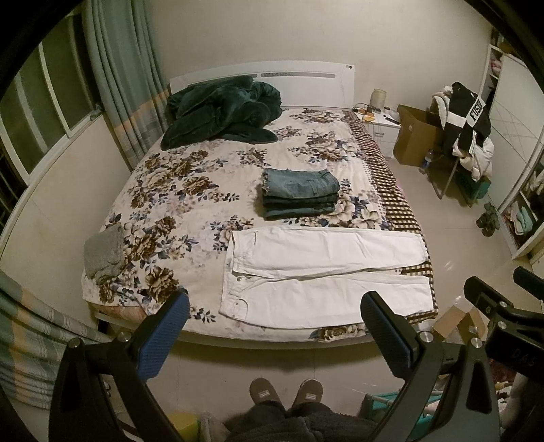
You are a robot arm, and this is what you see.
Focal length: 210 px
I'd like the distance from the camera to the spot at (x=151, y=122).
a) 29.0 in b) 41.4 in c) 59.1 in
c
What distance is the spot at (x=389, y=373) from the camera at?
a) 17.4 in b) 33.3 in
b
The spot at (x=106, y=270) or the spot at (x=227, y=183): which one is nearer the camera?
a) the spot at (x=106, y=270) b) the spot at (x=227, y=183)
a
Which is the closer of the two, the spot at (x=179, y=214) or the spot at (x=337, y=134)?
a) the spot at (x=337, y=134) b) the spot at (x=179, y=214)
b
